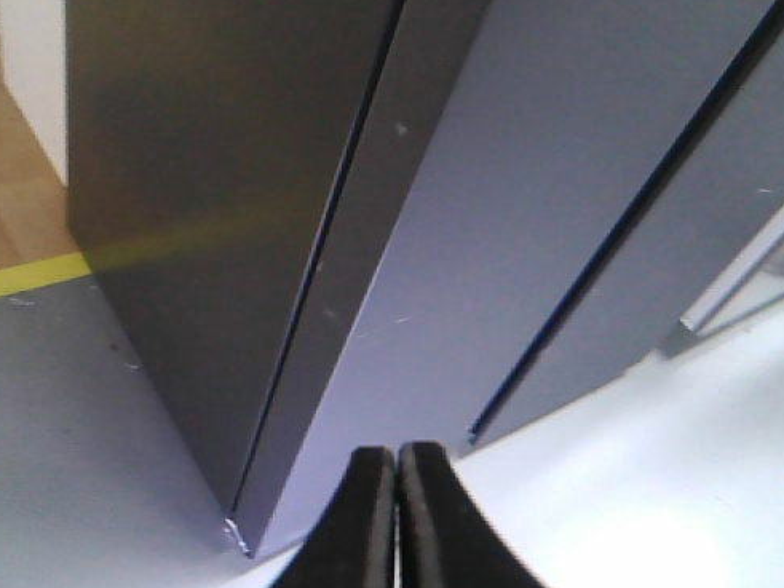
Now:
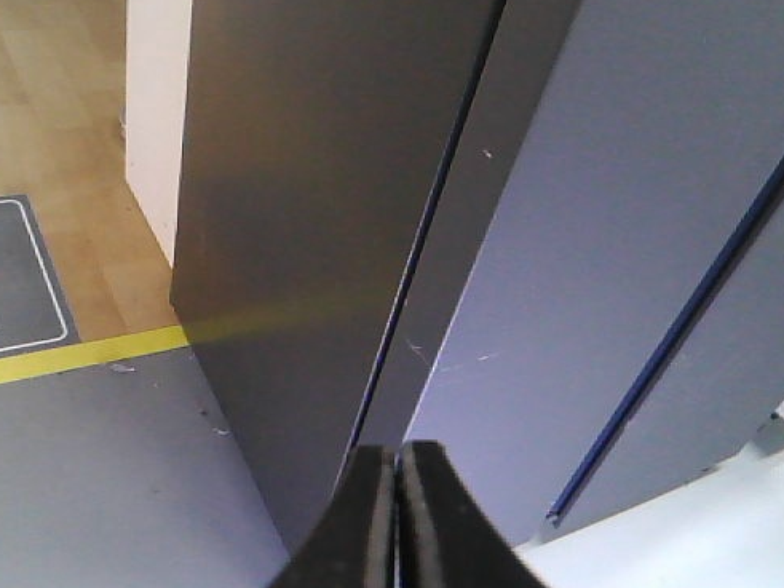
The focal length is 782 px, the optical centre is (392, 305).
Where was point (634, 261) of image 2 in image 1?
[551, 216]
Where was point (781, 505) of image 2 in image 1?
[680, 407]
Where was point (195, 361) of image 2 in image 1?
[99, 291]
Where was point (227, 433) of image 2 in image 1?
[139, 368]
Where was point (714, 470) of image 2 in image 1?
[620, 377]
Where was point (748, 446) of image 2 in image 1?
[652, 352]
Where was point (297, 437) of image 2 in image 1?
[212, 381]
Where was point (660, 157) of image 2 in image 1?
[579, 120]
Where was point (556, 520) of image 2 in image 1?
[472, 438]
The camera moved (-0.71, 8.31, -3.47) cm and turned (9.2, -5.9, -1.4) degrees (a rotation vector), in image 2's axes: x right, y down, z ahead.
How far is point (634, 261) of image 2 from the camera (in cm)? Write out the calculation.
Match in image 1: (551, 216)
Lens distortion: small
Without the rotation = (551, 216) rotated by (-9.2, 5.9, 1.4) degrees = (637, 346)
Parallax in y = 346 - 261 = 85 px
Pixels from centre = 346 - 305 = 41 px
Depth = (focal length * move down - pixels from centre * move ahead) / parallax = (782 * 8.31 - 41 * (-3.47)) / 85 = (6498.42 - (-142.27)) / 85 = 6640.69 / 85 = 78.1 cm
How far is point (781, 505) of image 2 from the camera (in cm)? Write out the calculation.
Match in image 1: (680, 407)
Lens distortion: small
Without the rotation = (680, 407) rotated by (-9.2, 5.9, 1.4) degrees = (784, 555)
Parallax in y = 555 - 505 = 50 px
Pixels from centre = 555 - 305 = 250 px
Depth = (focal length * move down - pixels from centre * move ahead) / parallax = (782 * 8.31 - 250 * (-3.47)) / 50 = (6498.42 - (-867.5)) / 50 = 7365.92 / 50 = 147.3 cm
